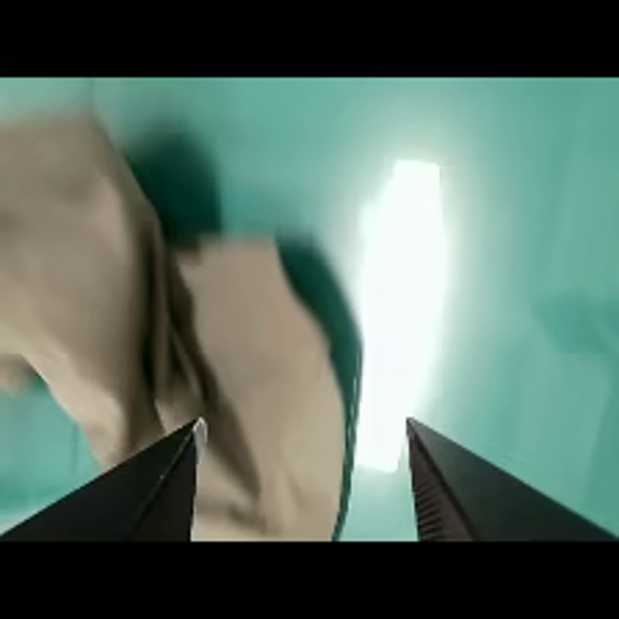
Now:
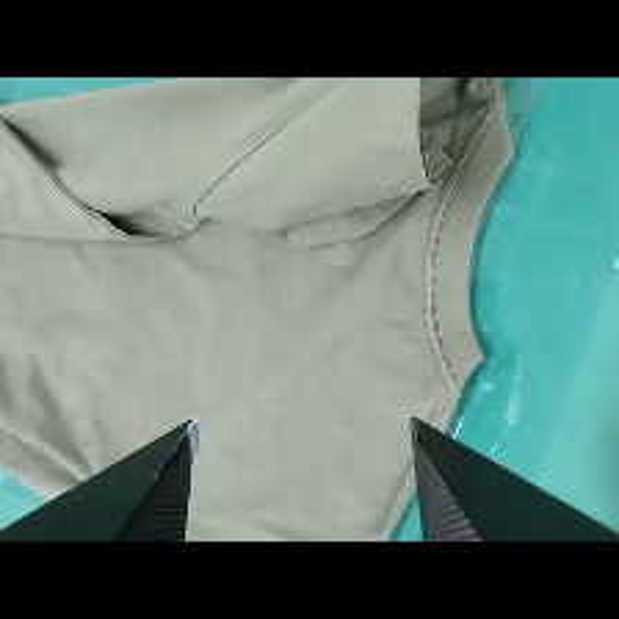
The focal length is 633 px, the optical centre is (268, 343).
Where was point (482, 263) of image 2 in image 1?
out of view
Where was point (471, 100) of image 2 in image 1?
out of view
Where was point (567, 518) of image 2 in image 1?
on the gripper
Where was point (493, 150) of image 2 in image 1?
out of view
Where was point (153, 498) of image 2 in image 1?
on the gripper
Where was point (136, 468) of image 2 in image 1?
on the gripper
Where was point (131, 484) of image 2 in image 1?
on the gripper
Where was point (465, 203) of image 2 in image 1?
out of view
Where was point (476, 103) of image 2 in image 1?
out of view
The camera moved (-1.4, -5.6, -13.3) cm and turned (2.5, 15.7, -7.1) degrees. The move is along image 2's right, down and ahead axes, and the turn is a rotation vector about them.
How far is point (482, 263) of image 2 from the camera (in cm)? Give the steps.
Match in image 1: out of view, so can't triangulate
Estimated depth ≈ 38.2 cm
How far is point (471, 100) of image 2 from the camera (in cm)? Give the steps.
Match in image 1: out of view, so can't triangulate
Estimated depth ≈ 36.4 cm
